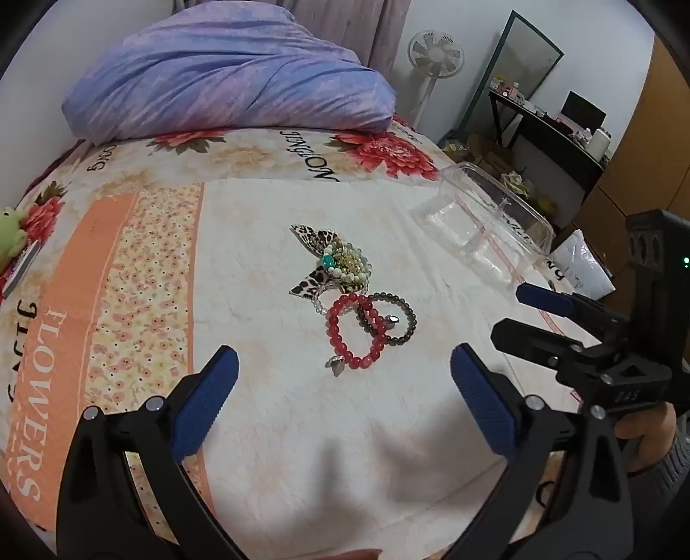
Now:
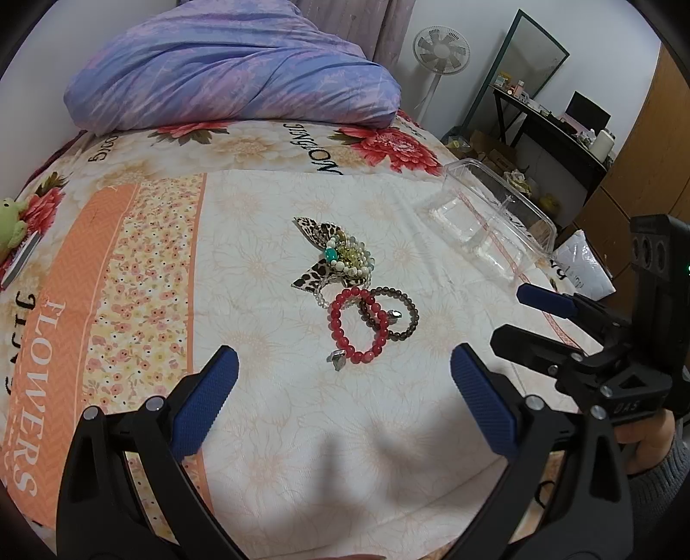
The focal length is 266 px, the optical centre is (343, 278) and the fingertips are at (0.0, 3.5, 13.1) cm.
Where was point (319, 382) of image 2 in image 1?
[318, 389]
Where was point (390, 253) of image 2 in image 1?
[387, 259]
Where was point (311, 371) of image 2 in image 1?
[310, 378]
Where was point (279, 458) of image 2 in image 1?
[280, 464]
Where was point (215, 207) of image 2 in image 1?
[214, 216]
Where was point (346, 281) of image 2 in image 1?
[343, 287]
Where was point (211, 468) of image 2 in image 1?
[213, 474]
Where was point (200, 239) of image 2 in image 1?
[199, 248]
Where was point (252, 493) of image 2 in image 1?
[255, 498]
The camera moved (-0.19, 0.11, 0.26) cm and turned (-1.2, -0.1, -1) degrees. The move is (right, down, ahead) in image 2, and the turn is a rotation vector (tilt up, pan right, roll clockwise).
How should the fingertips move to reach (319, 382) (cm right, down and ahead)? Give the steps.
In image 1: (318, 389)
Lens distortion: small
With the camera's turn undone = (318, 389) rotated by (1.2, 0.1, 1) degrees = (317, 382)
Parallax in x = 317 - 319 = -2 px, too small to triangulate
Depth: about 21.0 cm
Right of the camera: about -2.0 cm
Down from the camera: about 8.8 cm
From the fingertips = (right, down, depth) - fingertips = (-2.0, 8.8, 21.0) - (0.0, 3.5, 13.1) = (-2.0, 5.3, 7.9) cm
Between the fingers? no
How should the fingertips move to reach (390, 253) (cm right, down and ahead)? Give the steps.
In image 1: (387, 259)
Lens distortion: small
With the camera's turn undone = (387, 259) rotated by (1.2, 0.1, 1) degrees = (388, 254)
Parallax in x = 388 - 390 = -2 px, too small to triangulate
Depth: about 33.1 cm
Right of the camera: about 6.0 cm
Down from the camera: about -3.1 cm
From the fingertips = (right, down, depth) - fingertips = (6.0, -3.1, 33.1) - (0.0, 3.5, 13.1) = (6.0, -6.6, 20.0) cm
Between the fingers? no
